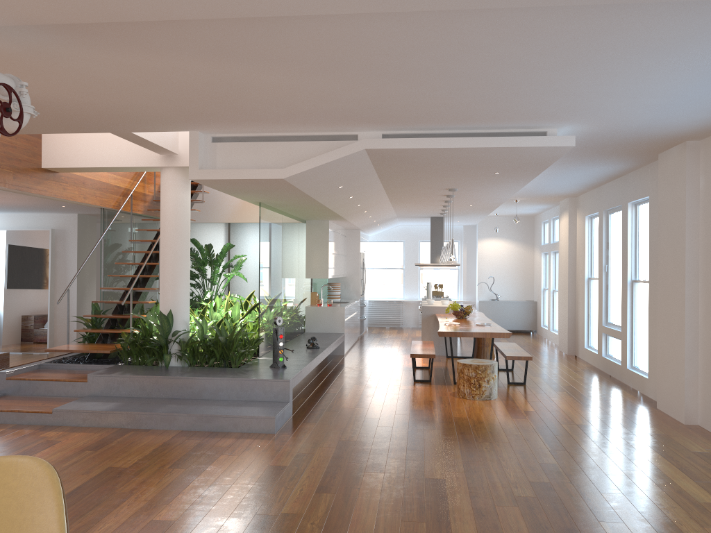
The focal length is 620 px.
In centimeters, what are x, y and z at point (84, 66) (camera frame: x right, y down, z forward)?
(-168, -124, 382)

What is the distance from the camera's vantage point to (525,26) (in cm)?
312

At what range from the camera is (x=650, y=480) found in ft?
14.1

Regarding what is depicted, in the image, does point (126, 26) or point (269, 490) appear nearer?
point (126, 26)

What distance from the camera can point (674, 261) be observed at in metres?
6.13

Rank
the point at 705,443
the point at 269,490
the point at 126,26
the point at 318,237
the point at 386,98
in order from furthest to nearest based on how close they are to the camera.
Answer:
the point at 318,237 > the point at 705,443 > the point at 386,98 > the point at 269,490 > the point at 126,26

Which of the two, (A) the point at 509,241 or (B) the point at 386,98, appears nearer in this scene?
(B) the point at 386,98

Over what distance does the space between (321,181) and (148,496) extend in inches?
135

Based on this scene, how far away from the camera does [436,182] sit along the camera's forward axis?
758 centimetres

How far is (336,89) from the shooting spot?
4271mm

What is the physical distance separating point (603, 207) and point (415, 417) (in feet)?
15.7

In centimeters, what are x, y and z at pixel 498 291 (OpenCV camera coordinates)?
(338, 58, 1453)

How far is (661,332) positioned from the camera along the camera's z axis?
6449 mm

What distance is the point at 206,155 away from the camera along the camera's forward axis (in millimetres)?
5737

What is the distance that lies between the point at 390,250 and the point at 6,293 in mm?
8528

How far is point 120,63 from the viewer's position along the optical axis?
3749 mm

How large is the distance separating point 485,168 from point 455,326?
248 centimetres

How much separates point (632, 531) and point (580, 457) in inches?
54.0

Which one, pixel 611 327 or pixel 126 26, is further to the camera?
pixel 611 327

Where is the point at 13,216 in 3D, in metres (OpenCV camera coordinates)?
(-5.81, -0.84, 10.46)

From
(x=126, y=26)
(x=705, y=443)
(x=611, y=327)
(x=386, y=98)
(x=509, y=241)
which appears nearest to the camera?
(x=126, y=26)

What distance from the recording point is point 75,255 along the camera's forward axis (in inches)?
407

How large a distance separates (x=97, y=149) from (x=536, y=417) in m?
5.51
